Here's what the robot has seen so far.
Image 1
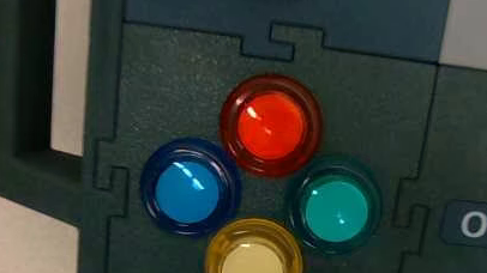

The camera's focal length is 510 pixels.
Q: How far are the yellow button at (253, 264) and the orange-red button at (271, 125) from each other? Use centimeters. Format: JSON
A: {"answer_cm": 4.5}
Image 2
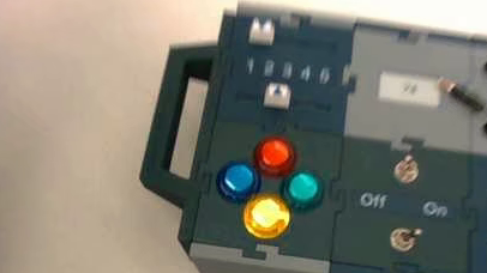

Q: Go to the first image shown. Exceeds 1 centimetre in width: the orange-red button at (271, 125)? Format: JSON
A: {"answer": true}
